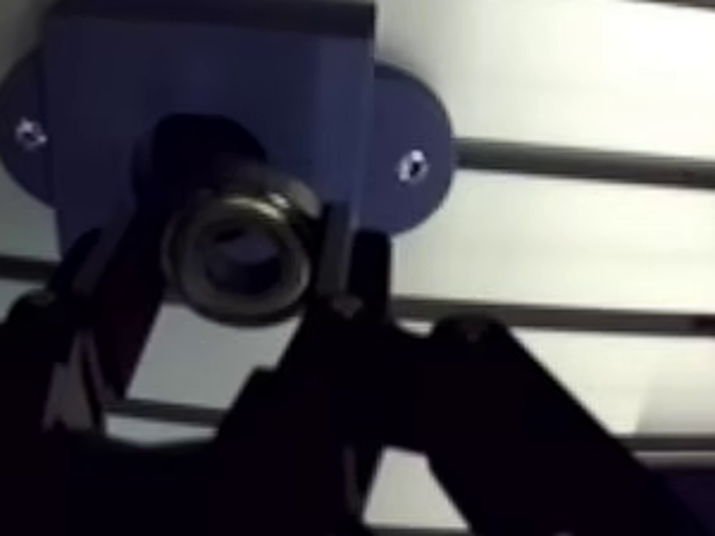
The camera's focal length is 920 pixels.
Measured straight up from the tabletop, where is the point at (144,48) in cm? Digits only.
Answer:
2
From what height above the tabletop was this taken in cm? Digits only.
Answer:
21
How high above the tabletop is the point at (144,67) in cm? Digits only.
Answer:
2
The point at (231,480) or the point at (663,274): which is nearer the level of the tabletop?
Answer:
point at (663,274)
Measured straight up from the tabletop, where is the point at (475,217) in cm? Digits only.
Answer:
0
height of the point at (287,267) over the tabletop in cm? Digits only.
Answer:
6
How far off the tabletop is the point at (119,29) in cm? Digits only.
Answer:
2
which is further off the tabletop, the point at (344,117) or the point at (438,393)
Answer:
point at (438,393)
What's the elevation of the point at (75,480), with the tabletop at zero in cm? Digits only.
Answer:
14
